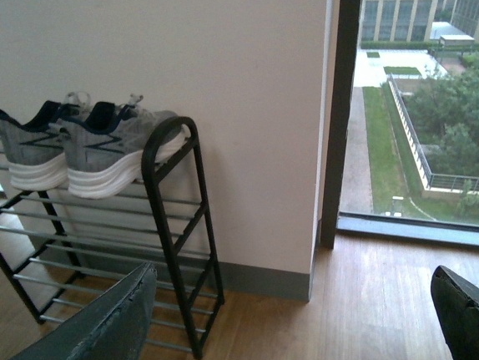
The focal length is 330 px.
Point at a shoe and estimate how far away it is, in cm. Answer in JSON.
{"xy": [103, 144], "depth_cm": 49.1}
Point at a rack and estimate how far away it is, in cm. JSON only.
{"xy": [80, 236], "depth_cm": 93.1}
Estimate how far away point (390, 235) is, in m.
1.132
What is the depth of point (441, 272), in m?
0.095
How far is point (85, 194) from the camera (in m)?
0.509
